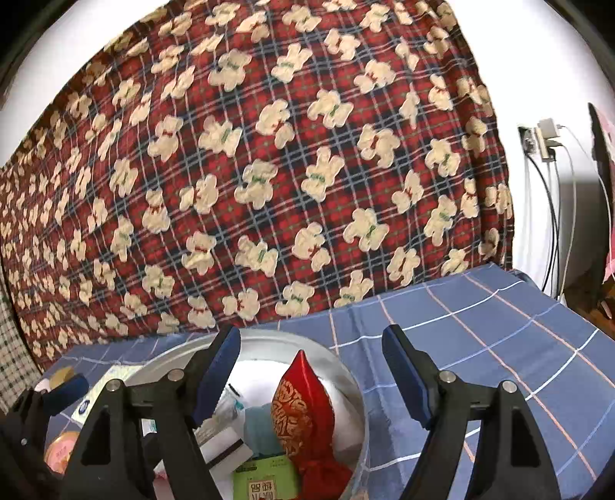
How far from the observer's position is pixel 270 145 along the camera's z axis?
1.077 feet

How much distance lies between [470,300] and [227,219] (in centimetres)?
41.2

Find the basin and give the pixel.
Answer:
(354,390)

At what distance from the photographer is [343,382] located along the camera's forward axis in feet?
0.595

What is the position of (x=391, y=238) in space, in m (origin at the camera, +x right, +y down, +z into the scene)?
(0.138, -0.045, 0.383)

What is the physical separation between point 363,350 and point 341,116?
0.353m

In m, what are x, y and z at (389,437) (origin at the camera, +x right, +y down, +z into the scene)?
(0.068, 0.148, 0.155)

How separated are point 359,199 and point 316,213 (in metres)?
0.074

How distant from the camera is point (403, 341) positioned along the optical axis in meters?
0.093

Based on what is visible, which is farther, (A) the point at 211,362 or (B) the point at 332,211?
(B) the point at 332,211

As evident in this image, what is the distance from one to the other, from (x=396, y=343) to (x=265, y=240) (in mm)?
316

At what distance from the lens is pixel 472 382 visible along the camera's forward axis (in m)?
0.180

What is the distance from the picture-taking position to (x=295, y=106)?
31.3cm

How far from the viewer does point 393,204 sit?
364 millimetres

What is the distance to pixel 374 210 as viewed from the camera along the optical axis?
1.210 feet

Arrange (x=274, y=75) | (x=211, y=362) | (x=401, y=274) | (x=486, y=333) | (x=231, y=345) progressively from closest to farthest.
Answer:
(x=211, y=362), (x=231, y=345), (x=486, y=333), (x=274, y=75), (x=401, y=274)

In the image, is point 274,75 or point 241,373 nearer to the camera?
point 241,373

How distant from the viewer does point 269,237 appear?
1.248 feet
